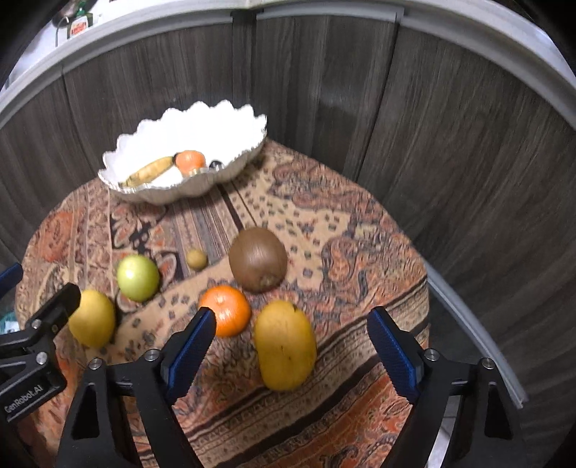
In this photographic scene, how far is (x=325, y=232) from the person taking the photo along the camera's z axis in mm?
268

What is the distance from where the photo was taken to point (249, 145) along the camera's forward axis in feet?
1.057

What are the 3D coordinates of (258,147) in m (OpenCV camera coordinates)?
(-0.047, -0.142, 0.293)

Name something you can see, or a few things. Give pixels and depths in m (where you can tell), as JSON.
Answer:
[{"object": "kiwi", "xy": [258, 263], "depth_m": 0.191}, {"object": "yellow round fruit", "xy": [91, 318]}, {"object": "oblong yellow fruit", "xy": [284, 344], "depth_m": 0.159}, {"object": "green apple", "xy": [138, 277], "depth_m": 0.180}, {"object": "white scalloped bowl", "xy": [248, 124], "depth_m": 0.343}]

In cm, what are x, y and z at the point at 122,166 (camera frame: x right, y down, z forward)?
(-28.8, -13.8, 28.1)

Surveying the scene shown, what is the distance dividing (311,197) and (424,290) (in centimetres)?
19.3

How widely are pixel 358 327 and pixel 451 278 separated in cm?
20.3

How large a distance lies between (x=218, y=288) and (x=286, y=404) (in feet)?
0.380

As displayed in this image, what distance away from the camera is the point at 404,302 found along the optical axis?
217 mm

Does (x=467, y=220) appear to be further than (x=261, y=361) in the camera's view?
Yes

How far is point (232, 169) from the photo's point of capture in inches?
10.40

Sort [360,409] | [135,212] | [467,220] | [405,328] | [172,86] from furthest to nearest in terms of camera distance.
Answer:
1. [172,86]
2. [135,212]
3. [467,220]
4. [405,328]
5. [360,409]

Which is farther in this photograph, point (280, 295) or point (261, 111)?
point (261, 111)

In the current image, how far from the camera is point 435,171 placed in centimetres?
23.3

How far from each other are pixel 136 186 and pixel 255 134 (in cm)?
20.9

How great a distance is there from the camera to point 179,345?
0.074m

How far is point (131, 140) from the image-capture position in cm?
30.4

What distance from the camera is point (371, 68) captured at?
214mm
